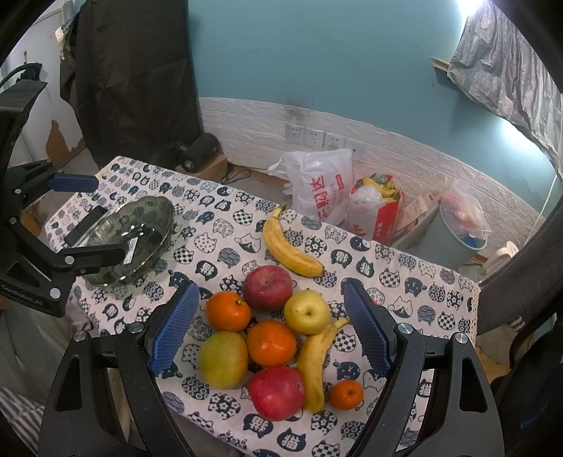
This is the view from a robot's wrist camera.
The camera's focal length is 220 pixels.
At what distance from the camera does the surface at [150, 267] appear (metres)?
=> 0.340 metres
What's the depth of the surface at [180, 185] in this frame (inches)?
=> 19.6 inches
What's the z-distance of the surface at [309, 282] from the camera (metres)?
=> 0.354 metres
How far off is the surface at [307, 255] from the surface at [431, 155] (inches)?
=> 25.6 inches
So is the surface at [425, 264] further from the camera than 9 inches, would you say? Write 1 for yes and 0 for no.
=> 1
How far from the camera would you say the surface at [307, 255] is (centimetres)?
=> 35.3 centimetres
